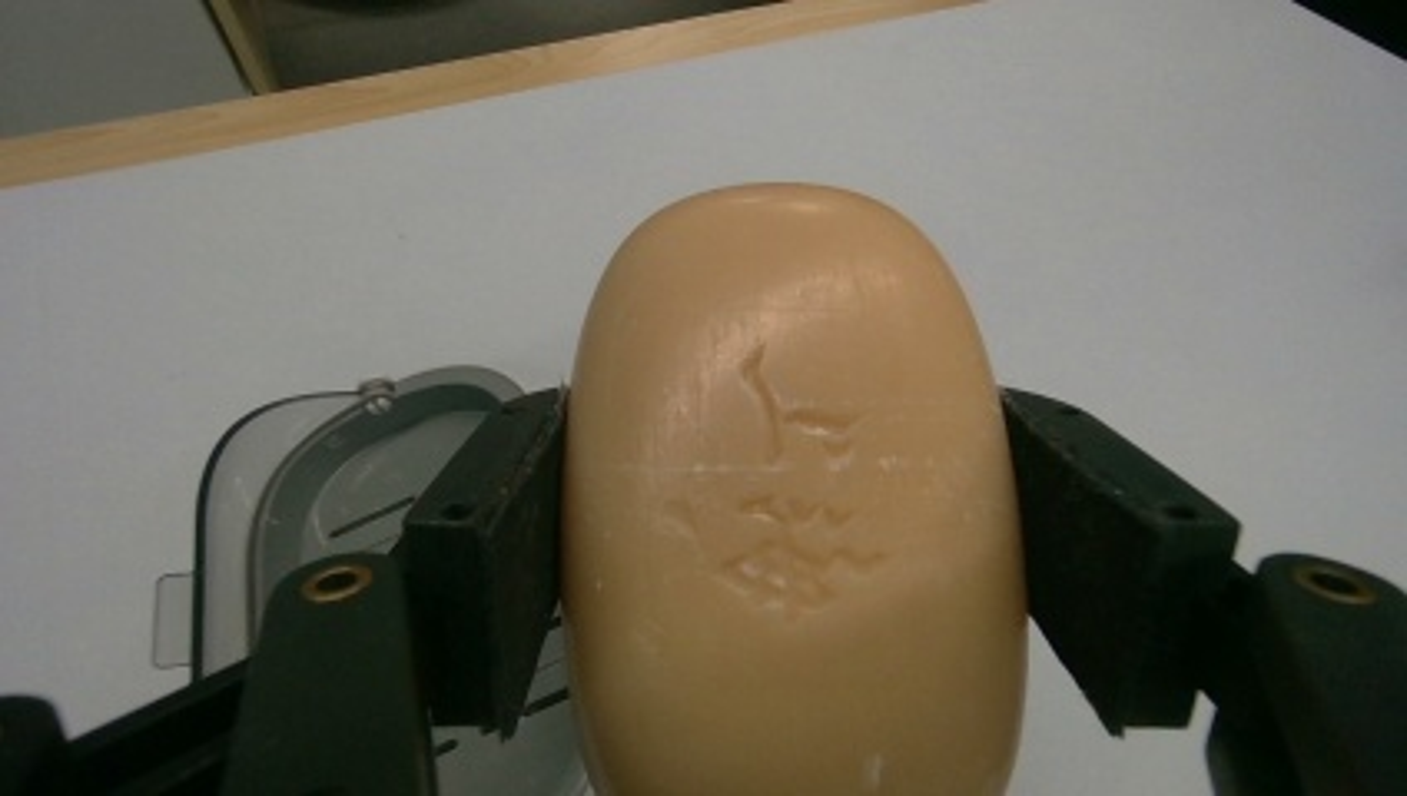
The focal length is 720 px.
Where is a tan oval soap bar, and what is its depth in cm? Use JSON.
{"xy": [794, 598], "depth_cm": 7.6}
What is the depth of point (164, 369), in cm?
25.8
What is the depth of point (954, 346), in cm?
8.9
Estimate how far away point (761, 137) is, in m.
0.360
